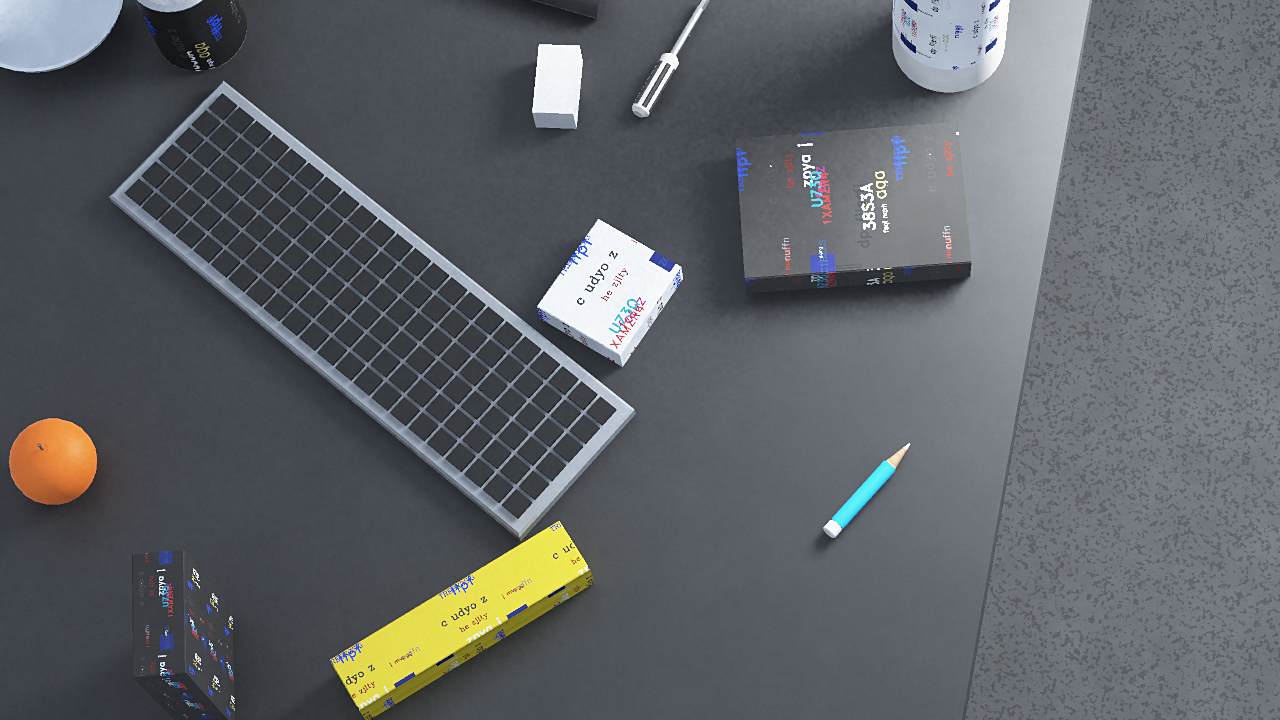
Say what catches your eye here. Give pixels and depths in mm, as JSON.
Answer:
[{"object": "keyboard", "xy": [374, 309], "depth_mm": 2165}, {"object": "marker", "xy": [864, 494], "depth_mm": 2091}]

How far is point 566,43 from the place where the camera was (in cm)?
225.2

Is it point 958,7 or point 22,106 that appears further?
point 22,106

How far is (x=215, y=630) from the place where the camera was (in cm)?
203.6

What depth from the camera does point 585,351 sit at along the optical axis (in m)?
2.16

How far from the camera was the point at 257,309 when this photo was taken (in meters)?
2.18

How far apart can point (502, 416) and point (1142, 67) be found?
1127 mm

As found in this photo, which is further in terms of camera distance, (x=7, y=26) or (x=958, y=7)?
(x=7, y=26)

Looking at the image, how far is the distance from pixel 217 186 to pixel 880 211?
51.6cm

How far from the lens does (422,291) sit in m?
2.17

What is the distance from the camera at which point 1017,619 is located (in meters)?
2.79

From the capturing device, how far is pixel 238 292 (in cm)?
218.2

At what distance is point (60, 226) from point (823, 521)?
2.116 feet

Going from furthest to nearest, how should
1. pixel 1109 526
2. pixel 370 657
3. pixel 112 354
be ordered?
1. pixel 1109 526
2. pixel 112 354
3. pixel 370 657

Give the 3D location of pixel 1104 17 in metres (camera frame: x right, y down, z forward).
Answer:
(0.493, -0.364, 3.015)

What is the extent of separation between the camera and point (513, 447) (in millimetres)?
2118

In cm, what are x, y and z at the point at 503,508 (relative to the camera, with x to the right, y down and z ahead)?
(-10.1, 11.0, 210.5)

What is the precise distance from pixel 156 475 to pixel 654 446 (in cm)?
37.8
